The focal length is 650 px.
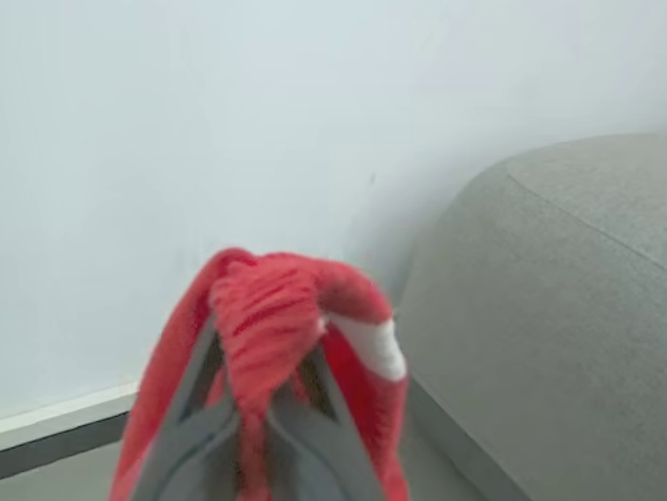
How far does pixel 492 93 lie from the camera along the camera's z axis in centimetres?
68.5

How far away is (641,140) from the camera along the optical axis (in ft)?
1.958

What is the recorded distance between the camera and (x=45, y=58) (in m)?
0.377

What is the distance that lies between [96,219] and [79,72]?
0.373ft

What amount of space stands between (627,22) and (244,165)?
0.486m

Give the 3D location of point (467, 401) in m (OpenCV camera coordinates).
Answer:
(0.112, 0.130, 0.565)

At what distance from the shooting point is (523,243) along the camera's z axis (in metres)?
0.521

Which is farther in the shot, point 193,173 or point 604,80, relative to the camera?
point 604,80

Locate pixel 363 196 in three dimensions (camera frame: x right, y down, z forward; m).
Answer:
(0.028, -0.053, 0.645)

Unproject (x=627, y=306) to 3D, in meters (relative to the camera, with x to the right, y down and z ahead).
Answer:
(0.197, 0.038, 0.463)

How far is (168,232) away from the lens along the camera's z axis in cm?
51.5

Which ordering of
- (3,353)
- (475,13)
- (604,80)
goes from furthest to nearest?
1. (604,80)
2. (475,13)
3. (3,353)

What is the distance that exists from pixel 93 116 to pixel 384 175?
1.029ft

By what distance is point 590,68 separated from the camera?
758mm

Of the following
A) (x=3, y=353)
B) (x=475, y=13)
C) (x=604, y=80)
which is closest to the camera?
(x=3, y=353)

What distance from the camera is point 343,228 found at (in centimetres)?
65.2

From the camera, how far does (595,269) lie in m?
0.482

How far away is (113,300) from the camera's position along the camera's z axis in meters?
0.516

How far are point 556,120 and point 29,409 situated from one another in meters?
0.635

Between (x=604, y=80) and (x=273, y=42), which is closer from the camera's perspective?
(x=273, y=42)

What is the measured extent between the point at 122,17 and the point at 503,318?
35.8 cm

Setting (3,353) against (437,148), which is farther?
(437,148)

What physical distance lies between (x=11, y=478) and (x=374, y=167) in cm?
44.9
